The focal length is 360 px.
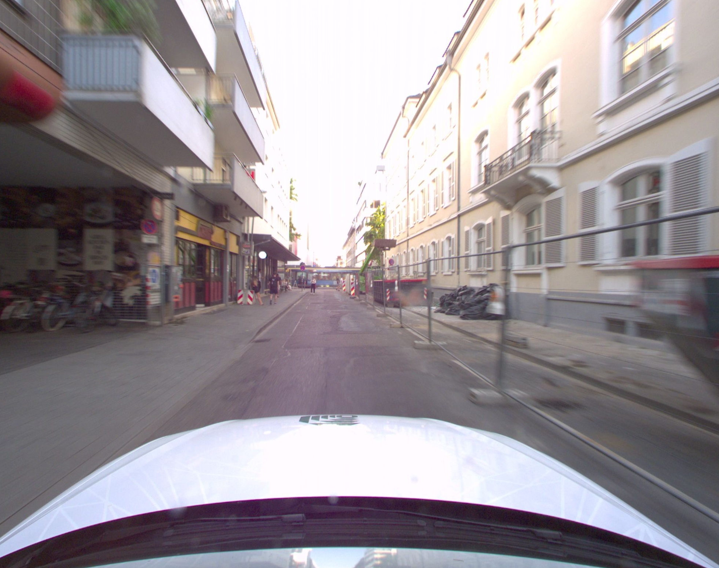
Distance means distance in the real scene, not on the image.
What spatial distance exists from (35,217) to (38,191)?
725 millimetres

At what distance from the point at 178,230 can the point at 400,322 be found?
7761mm

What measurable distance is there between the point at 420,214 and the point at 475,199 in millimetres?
10088

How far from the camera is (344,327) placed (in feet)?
36.5

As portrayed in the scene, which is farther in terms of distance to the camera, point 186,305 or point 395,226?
point 395,226

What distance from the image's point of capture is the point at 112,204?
9.74 m

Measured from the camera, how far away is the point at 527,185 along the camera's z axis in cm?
1306

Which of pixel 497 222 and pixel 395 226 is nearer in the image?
pixel 497 222

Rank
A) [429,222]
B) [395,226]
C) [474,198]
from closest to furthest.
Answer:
[474,198]
[429,222]
[395,226]

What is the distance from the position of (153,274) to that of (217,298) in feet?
30.8

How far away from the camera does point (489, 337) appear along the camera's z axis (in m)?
10.1

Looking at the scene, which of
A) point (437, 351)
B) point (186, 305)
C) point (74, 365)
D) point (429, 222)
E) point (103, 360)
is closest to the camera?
point (74, 365)

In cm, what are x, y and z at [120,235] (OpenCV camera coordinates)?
(-700, -140, 978)

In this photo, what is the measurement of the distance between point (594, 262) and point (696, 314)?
782cm

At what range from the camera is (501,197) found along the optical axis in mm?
14121

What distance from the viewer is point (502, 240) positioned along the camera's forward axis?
14.6 m

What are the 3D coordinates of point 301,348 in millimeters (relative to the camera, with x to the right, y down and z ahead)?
(-1372, 1452, 8094)

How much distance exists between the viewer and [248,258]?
2091cm

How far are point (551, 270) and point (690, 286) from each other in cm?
929

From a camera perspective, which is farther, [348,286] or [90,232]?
[348,286]

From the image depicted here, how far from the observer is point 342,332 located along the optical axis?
10.2 m

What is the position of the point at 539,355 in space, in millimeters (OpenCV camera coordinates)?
(3637, 1448, 7785)

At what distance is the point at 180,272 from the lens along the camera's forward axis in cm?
1030
